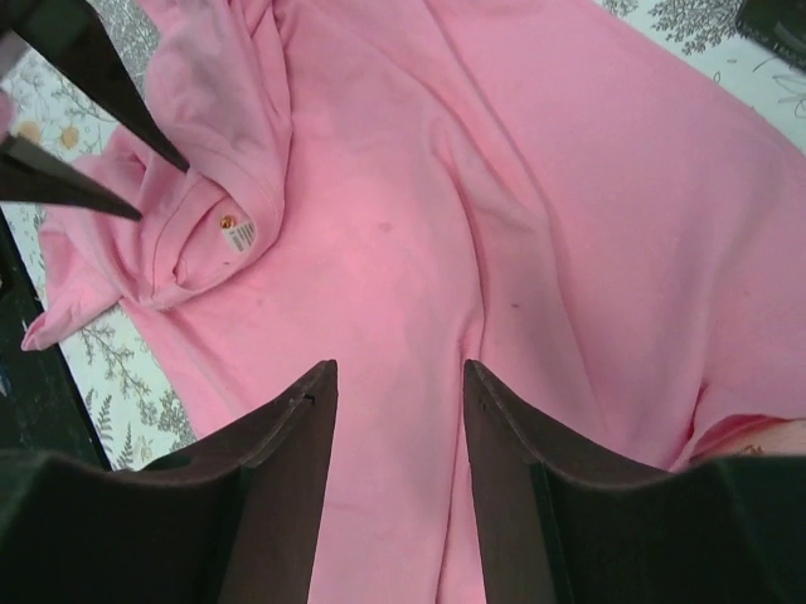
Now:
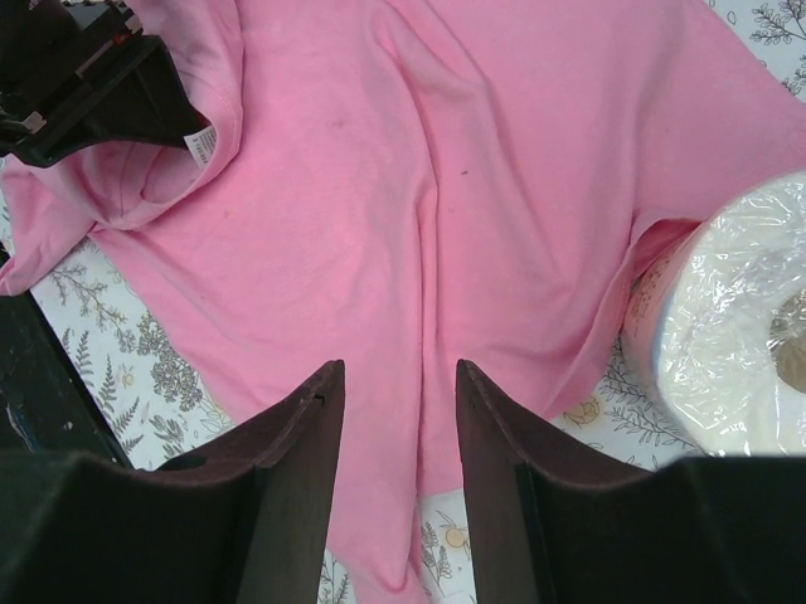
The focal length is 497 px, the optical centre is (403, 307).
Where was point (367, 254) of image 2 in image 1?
[401, 373]
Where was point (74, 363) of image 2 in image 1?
[95, 425]
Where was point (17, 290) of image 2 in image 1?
[45, 344]
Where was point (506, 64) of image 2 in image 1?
[573, 192]
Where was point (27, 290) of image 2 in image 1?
[55, 343]
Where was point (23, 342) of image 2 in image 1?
[47, 394]
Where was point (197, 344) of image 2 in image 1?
hidden
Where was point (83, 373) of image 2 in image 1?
[103, 437]
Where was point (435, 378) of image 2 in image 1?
[461, 521]
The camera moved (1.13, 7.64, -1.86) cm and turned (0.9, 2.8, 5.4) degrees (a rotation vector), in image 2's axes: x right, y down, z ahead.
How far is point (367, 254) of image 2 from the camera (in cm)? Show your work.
In image 1: (401, 373)
Lens distortion: small
With the camera's turn undone = (401, 373) rotated by (-0.9, -2.8, -5.4) degrees = (383, 382)
Disparity in y = 382 - 254 = 128 px
Pixels from centre = 382 - 307 = 75 px
Depth = (focal length · move down - pixels from centre · move ahead) / disparity = (497 · 7.64 - 75 · (-1.86)) / 128 = (3797.08 - (-139.5)) / 128 = 3936.58 / 128 = 30.8 cm
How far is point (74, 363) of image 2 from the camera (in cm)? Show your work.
In image 1: (95, 425)
Lens distortion: small
With the camera's turn undone = (95, 425) rotated by (-0.9, -2.8, -5.4) degrees = (72, 468)
Disparity in y = 468 - 363 = 105 px
Pixels from centre = 468 - 307 = 161 px
Depth = (focal length · move down - pixels from centre · move ahead) / disparity = (497 · 7.64 - 161 · (-1.86)) / 105 = (3797.08 - (-299.46)) / 105 = 4096.54 / 105 = 39.0 cm
